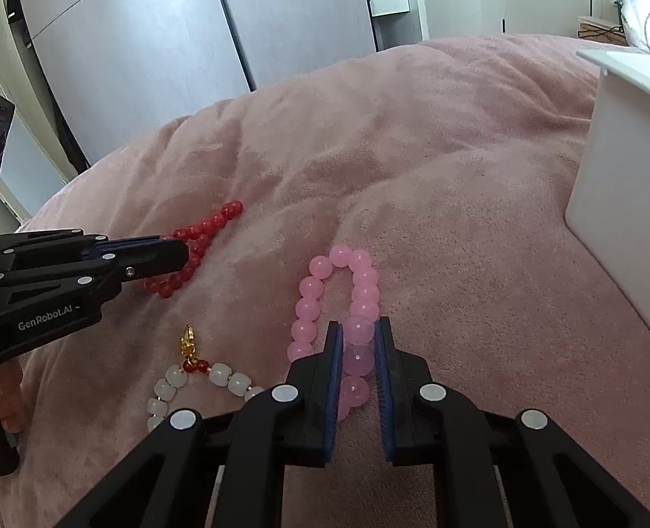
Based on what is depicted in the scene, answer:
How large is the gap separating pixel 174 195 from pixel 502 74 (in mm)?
297

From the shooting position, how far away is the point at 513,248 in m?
0.142

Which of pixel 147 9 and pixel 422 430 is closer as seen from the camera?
pixel 422 430

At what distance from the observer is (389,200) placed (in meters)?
0.187

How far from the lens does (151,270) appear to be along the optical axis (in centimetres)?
15.7

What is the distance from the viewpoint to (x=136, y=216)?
23.9cm

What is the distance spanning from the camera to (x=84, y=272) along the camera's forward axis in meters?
0.120

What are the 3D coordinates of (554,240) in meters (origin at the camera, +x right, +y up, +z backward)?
(0.115, 0.011, -0.137)

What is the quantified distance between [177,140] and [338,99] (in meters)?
0.170

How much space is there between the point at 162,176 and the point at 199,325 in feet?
0.550

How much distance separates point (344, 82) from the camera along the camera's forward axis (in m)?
0.278

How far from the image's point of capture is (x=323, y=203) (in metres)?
0.199

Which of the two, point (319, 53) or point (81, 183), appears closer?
point (81, 183)

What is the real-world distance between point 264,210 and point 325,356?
0.137m

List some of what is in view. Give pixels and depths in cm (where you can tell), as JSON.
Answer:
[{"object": "pink bead bracelet", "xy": [339, 301]}, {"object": "gold charm", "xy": [188, 347], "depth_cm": 14.8}]

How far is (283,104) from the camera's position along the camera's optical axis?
283 millimetres

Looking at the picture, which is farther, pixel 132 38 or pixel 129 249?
pixel 132 38

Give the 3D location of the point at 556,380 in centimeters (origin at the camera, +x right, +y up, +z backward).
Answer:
(8.9, -4.8, -10.0)
